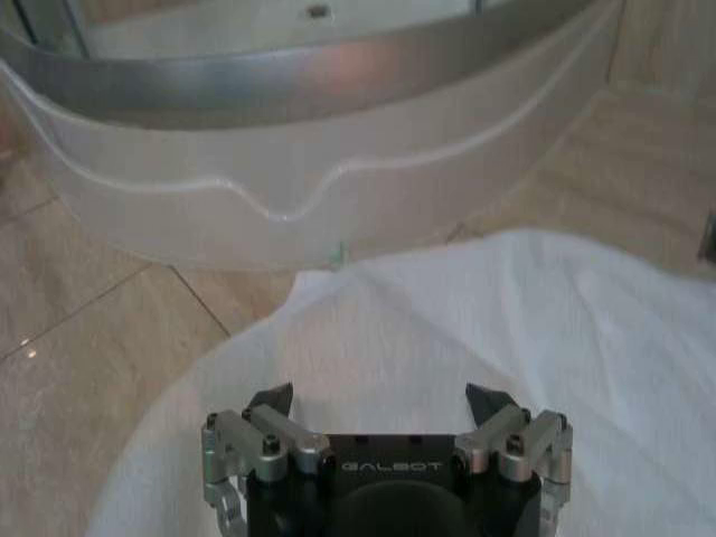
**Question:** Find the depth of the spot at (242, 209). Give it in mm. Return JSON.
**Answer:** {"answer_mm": 462}

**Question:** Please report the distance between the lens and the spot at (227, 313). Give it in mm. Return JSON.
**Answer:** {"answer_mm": 457}

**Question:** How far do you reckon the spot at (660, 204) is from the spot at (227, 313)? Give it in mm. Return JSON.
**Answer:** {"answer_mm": 583}

